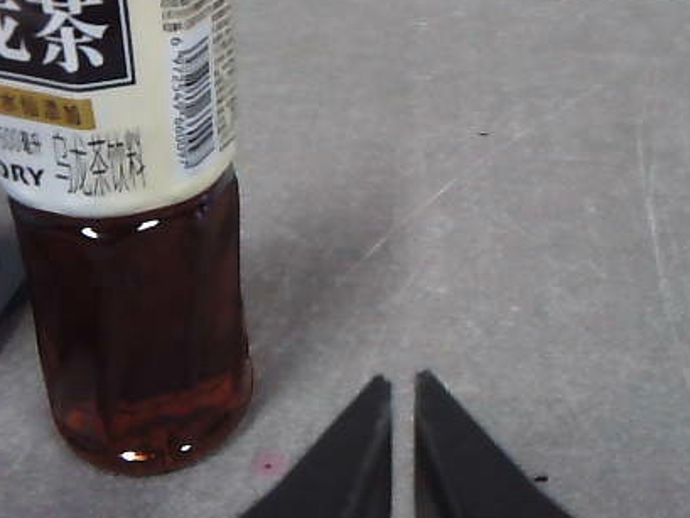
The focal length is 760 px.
depth at point <336, 496> (inches): 3.4
depth at point <471, 218> (inches): 14.5
depth at point <125, 431> (inches): 9.2
depth at point <215, 103> (inches): 7.5
